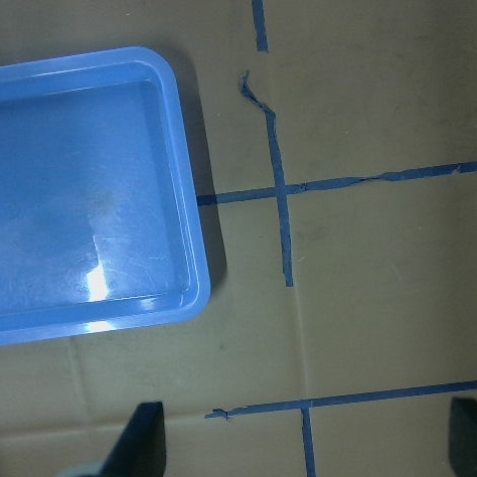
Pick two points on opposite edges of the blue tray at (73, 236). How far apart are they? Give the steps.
Physical size ≈ 26.1 cm
Opposite edges: (43, 61), (79, 333)
Size in the image = √((79 − 43)² + (333 − 61)²) = 274 px
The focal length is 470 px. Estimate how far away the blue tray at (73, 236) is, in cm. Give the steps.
Distance = focal length × physical size ÷ size in the image = 470 × 26.1 ÷ 274 = 44.8 cm
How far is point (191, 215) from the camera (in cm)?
44.6
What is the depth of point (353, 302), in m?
0.494
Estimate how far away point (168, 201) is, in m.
0.473
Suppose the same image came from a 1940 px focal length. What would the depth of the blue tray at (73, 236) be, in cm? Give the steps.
Distance = focal length × physical size ÷ size in the image = 1940 × 26.1 ÷ 274 = 184.8 cm
